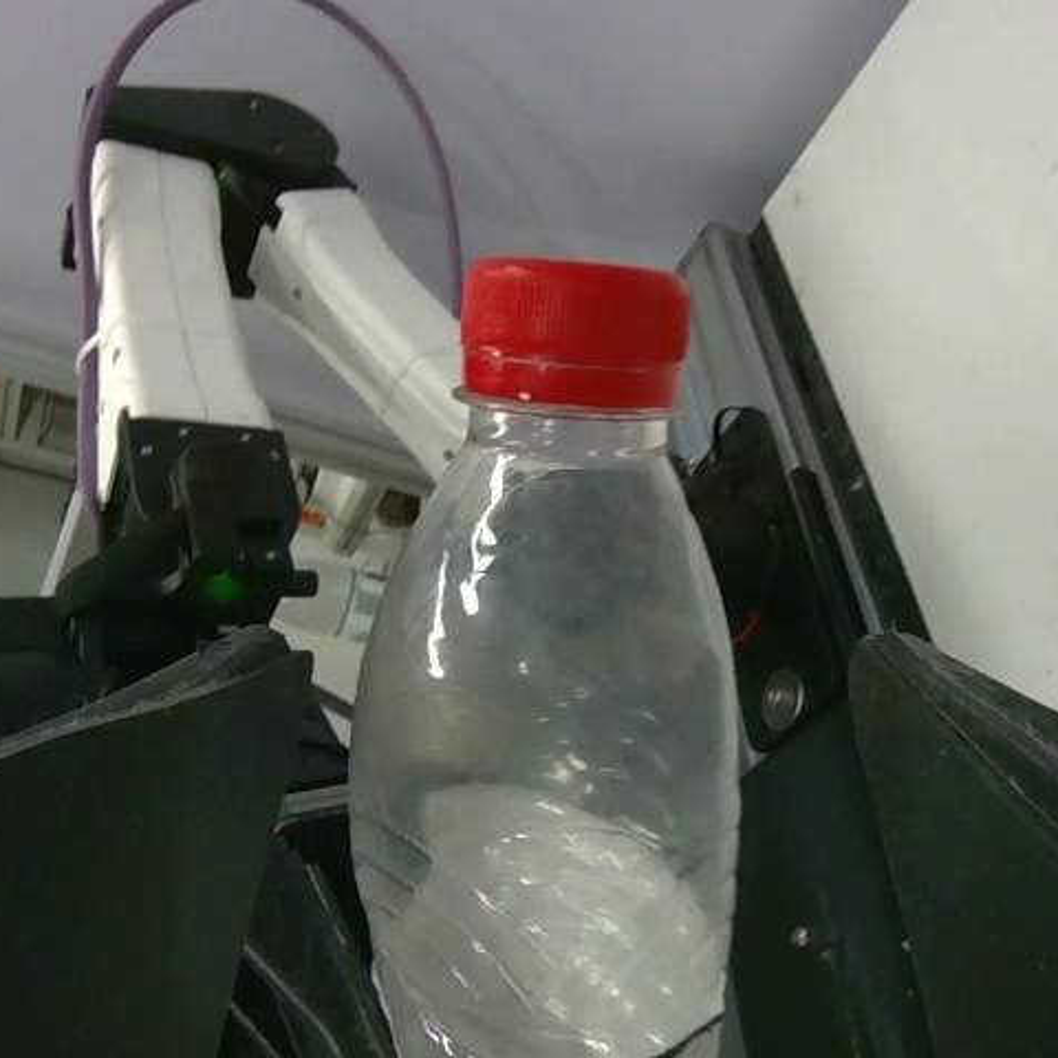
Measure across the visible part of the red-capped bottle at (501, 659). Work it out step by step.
Actual size ~ 5.0 cm
Edge pixels: (364, 659), (730, 659)
Size in pixels = 730 - 364 = 366 px
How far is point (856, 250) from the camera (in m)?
0.53
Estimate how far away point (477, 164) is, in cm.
63.4
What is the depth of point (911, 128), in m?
0.51
